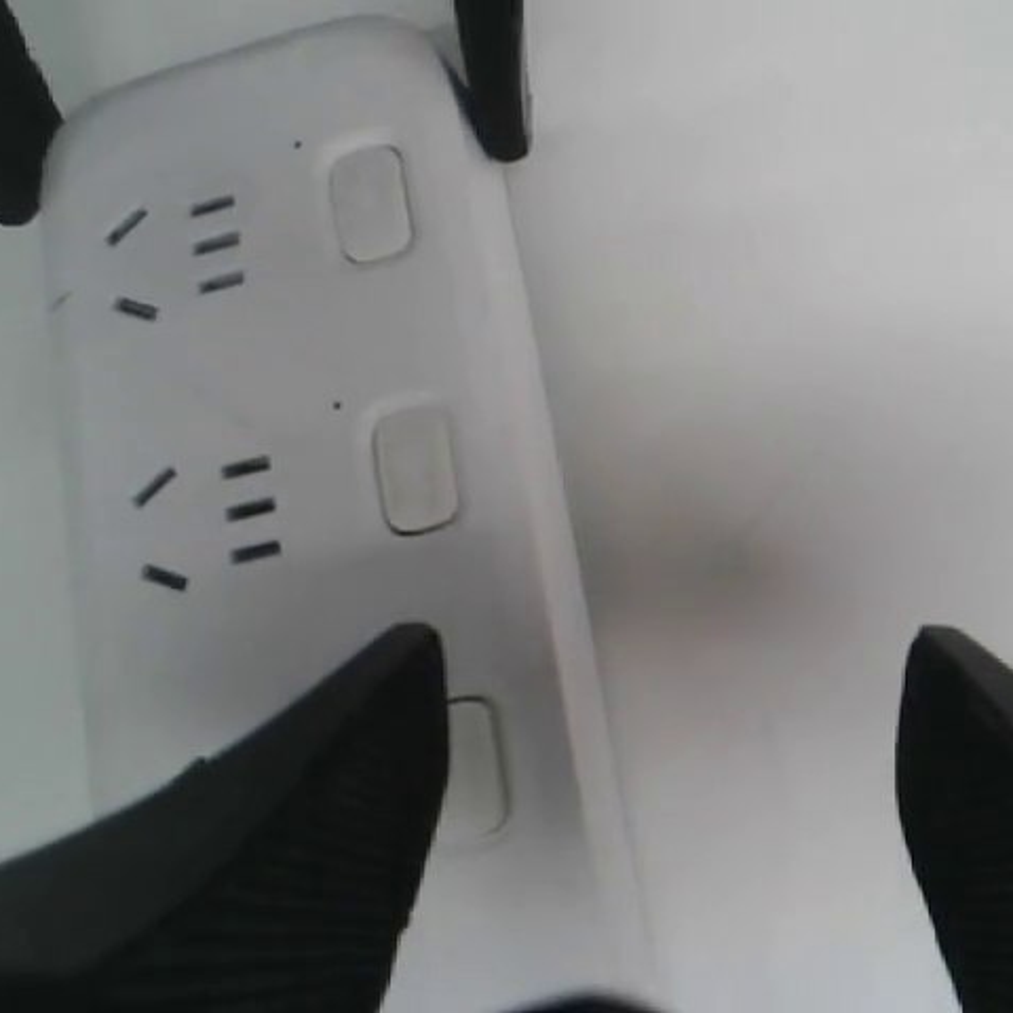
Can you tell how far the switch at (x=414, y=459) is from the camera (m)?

0.152m from the camera.

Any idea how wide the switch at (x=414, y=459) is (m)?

Around 0.011m, I'd say.

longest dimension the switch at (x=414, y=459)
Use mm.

Around 18mm long.

